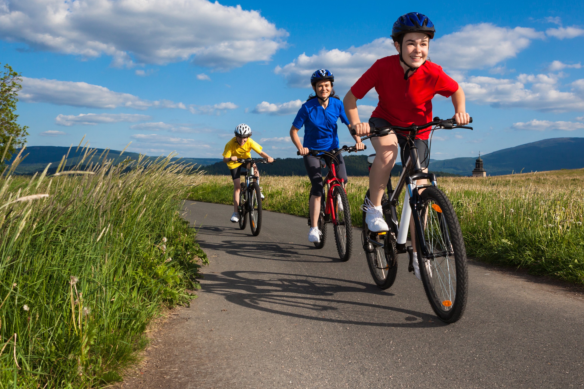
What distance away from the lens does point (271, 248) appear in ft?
23.9

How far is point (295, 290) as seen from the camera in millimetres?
4779

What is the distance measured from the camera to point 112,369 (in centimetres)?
265

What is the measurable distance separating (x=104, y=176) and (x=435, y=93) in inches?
144

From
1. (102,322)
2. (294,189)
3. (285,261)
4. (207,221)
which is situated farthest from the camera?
(294,189)

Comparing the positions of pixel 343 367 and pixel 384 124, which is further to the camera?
pixel 384 124

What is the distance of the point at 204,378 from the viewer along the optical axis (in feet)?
9.15

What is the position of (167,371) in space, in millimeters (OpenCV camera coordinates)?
(-834, 1188, 2858)

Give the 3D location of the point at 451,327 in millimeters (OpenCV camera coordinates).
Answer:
(1340, 1117, 3631)

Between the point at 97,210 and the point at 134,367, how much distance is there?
5.35 ft

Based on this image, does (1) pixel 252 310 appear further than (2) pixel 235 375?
Yes

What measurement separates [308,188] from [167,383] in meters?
13.1

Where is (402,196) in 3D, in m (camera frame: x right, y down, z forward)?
(1.44, 0.02, 5.56)

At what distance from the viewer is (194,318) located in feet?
12.8

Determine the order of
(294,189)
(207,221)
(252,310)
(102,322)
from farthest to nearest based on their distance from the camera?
(294,189) > (207,221) > (252,310) > (102,322)

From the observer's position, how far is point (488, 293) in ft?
15.2

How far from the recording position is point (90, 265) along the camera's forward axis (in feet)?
9.98

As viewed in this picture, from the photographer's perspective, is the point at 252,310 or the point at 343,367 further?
the point at 252,310

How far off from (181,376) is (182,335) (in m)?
0.70

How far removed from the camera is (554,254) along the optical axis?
5.49 meters

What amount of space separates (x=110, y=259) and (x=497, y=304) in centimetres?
364

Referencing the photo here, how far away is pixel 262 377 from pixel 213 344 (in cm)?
69

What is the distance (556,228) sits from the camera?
602cm
